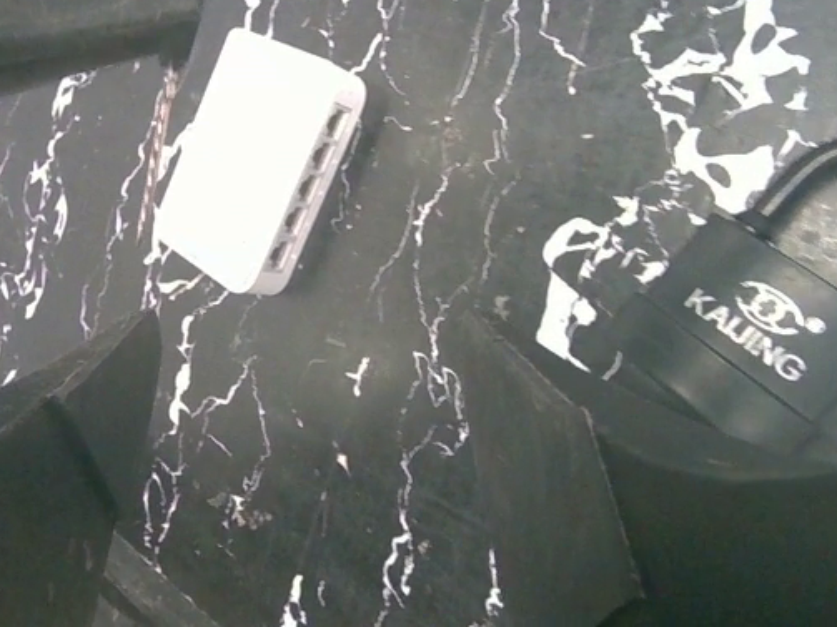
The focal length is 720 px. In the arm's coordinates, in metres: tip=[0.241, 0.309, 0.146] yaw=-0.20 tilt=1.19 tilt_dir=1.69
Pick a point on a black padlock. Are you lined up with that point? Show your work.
Black padlock: pixel (744, 343)
Going straight down, the gripper lands at: (522, 345)
Error right in the image ≈ 0.071 m
Error up in the image ≈ -0.003 m
Image right, in the arm's axes = (cos(yaw), sin(yaw)) = (cos(-0.20), sin(-0.20)) = (0.980, -0.199)
Image up, in the arm's axes = (-sin(yaw), cos(yaw)) = (0.199, 0.980)
Move = error right × image right + error up × image up = 0.071 × (0.980, -0.199) + (-0.003) × (0.199, 0.980) = (0.069, -0.017) m
Target = tip + move = (0.241, 0.309) + (0.069, -0.017) = (0.310, 0.292) m
Length of the move = √(0.069² + (-0.017)²) = 0.071 m
Lined up (within 0.02 m)? 0.071 ≥ 0.02, so no
